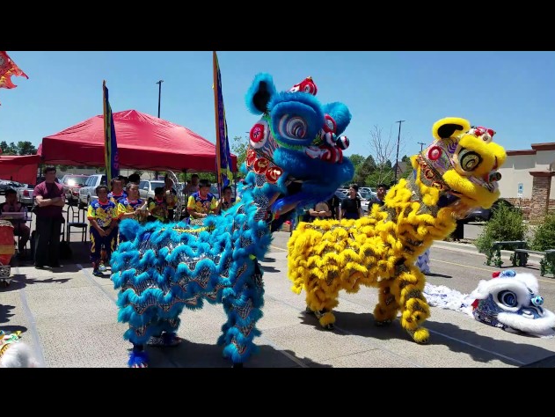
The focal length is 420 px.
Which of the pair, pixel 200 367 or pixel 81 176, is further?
pixel 81 176

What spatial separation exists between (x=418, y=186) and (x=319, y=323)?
72.3 inches

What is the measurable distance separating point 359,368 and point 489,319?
2.27 m

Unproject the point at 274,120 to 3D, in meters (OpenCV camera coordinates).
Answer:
(-0.02, -0.64, 3.02)

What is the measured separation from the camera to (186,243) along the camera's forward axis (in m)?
3.25

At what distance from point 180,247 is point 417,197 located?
240 centimetres

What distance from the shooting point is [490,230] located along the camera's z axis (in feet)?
33.0

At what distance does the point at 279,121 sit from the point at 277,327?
8.06ft

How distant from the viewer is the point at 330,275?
4314 millimetres

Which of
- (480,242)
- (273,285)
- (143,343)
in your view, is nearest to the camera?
(143,343)

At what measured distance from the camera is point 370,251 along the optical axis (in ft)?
14.1

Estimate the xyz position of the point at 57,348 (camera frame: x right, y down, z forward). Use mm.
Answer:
(-1972, 1258, 3722)

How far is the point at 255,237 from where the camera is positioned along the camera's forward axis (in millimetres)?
3082

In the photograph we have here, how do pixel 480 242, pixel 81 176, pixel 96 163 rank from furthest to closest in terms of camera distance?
pixel 81 176, pixel 480 242, pixel 96 163

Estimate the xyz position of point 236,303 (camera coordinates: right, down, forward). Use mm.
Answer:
(-310, 709, 3110)

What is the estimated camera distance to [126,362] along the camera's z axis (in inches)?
139

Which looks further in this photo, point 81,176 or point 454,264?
point 81,176

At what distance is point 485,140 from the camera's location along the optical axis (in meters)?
3.84

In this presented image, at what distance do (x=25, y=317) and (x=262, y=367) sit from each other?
9.21 feet

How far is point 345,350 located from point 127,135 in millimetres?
6492

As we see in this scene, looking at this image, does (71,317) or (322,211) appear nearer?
(71,317)

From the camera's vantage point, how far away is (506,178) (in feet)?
74.4

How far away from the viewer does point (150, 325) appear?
333 centimetres
